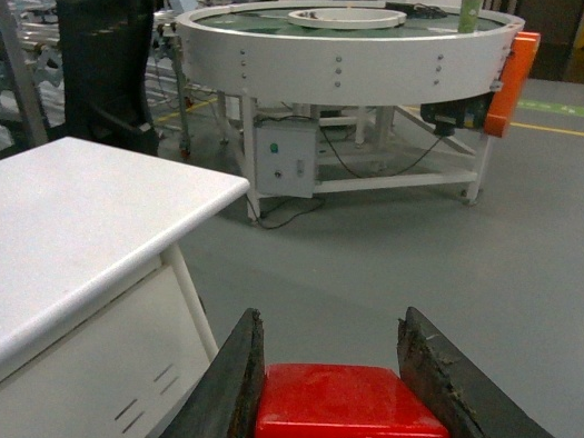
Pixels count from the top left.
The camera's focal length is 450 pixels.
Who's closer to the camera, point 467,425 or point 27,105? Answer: Point 467,425.
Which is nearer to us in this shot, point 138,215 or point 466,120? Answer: Point 138,215.
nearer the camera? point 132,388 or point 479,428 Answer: Point 479,428.
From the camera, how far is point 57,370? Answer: 65.5 cm.
